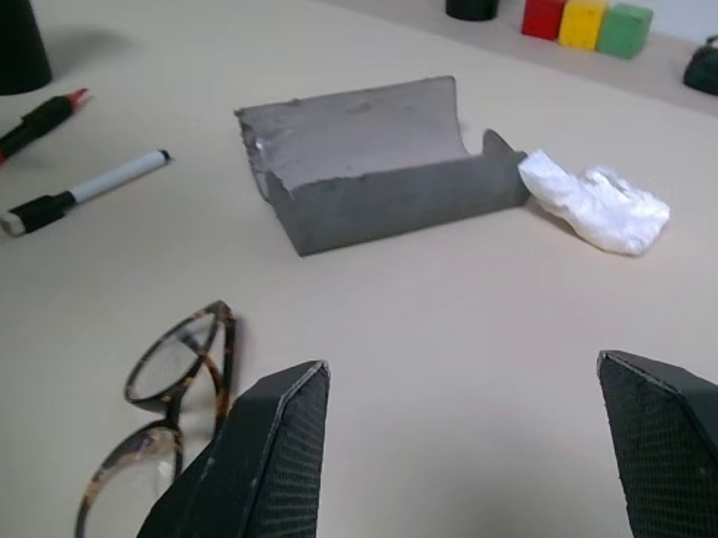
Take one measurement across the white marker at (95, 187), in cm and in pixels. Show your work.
Real size ≈ 11.0 cm
Edges: (3, 228), (168, 156)
Size in the image = √((168 - 3)² + (228 - 156)²) = 180 px
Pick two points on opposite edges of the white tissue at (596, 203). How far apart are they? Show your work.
Real size ≈ 8.8 cm
Edges: (524, 159), (655, 240)
Size in the image = √((655 - 524)² + (240 - 159)²) = 154 px
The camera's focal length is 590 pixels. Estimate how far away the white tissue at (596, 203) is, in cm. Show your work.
Depth = focal length · real size / size in the image = 590 · 8.8 / 154 = 33.7 cm
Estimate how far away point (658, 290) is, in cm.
31.9
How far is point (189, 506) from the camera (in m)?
0.063
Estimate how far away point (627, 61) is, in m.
0.601
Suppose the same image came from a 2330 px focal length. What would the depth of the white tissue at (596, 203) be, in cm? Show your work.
Depth = focal length · real size / size in the image = 2330 · 8.8 / 154 = 133.1 cm
